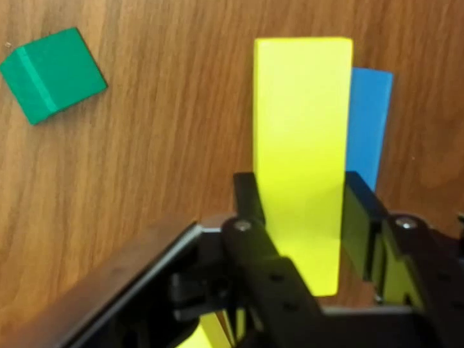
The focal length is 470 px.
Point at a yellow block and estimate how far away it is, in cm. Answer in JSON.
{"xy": [301, 64], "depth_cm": 14.8}
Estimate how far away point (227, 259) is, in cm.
11.8
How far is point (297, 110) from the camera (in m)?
0.152
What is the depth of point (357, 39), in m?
0.202
